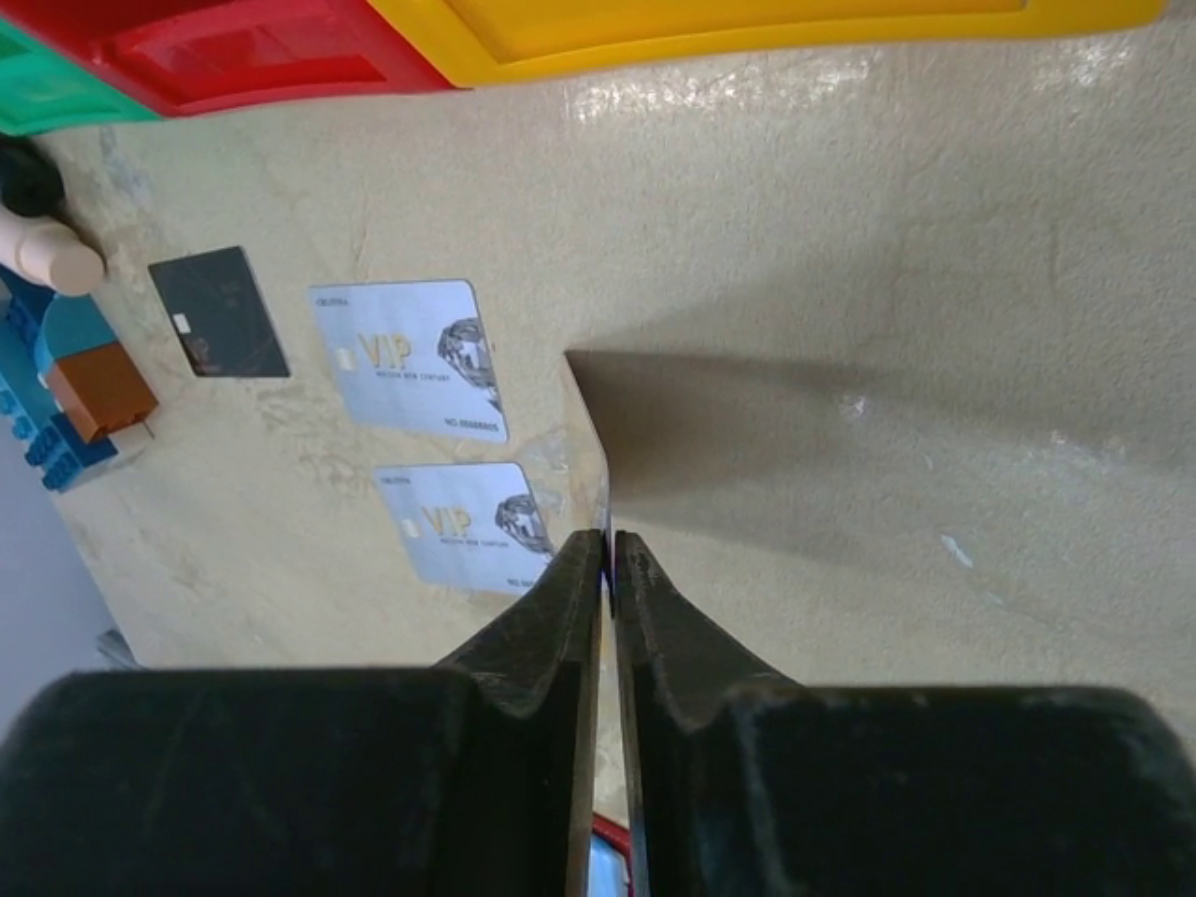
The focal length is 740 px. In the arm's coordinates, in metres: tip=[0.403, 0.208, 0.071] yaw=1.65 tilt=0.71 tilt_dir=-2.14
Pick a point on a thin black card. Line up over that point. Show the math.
Thin black card: at (210, 294)
Going straight down, the gripper lands at: (731, 447)
Gap right in the image ~ -0.239 m
Gap up in the image ~ 0.006 m
Image right, in the arm's axes = (cos(yaw), sin(yaw)) = (cos(1.65), sin(1.65)) = (-0.079, 0.997)
Image up, in the arm's axes = (-sin(yaw), cos(yaw)) = (-0.997, -0.079)
Move = gap right * image right + gap up * image up = -0.239 * (-0.079, 0.997) + 0.006 * (-0.997, -0.079) = (0.013, -0.239) m
Target = tip + move = (0.403, 0.208) + (0.013, -0.239) = (0.416, -0.031) m
Distance to move = sqrt(0.013**2 + (-0.239)**2) = 0.239 m
Lined up to begin with (within 0.02 m)? 0.239 >= 0.02, so no
